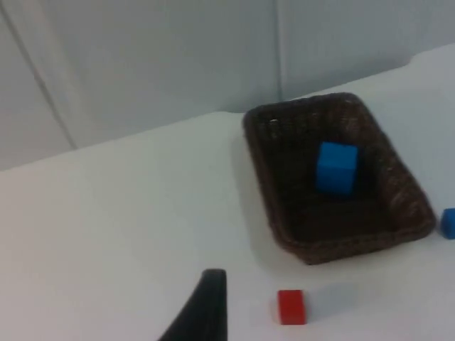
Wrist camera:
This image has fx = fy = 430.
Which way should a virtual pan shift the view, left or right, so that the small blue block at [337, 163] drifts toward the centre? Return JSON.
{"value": "right"}
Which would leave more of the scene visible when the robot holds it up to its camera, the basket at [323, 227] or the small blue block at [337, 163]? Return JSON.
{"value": "the small blue block"}
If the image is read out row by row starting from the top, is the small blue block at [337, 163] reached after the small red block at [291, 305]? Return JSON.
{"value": "no"}
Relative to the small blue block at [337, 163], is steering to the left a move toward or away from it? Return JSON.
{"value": "away from"}
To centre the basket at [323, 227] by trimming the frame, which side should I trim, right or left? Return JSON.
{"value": "left"}
